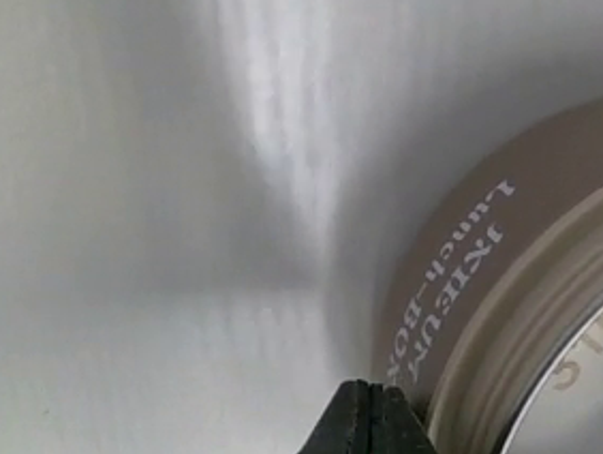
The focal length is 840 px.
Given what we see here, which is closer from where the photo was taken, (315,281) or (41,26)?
(41,26)

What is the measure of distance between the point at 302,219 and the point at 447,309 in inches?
1.36

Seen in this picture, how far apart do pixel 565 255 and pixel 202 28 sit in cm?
7.0

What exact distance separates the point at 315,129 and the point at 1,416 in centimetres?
8.0

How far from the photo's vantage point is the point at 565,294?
0.124m

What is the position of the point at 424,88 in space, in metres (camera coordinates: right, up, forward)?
(0.023, 0.025, 0.156)

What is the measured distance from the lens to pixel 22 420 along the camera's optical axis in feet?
0.532

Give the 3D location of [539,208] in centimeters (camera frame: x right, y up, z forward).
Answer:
(4.0, 0.3, 13.7)

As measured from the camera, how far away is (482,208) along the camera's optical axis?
0.151 metres

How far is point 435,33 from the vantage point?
0.153 m

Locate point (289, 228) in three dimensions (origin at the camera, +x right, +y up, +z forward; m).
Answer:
(-0.002, 0.000, 0.161)

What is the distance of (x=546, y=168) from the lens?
146 millimetres

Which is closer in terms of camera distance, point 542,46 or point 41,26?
point 41,26

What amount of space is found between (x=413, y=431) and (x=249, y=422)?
68 mm

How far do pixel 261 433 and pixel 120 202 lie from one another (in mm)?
59

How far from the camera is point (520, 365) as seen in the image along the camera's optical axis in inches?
4.91

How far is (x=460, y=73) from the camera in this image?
157 millimetres

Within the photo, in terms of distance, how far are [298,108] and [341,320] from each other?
0.045 m

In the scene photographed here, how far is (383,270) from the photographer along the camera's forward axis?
0.169 m

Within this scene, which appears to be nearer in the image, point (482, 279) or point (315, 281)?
point (482, 279)

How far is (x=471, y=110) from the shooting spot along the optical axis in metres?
0.160
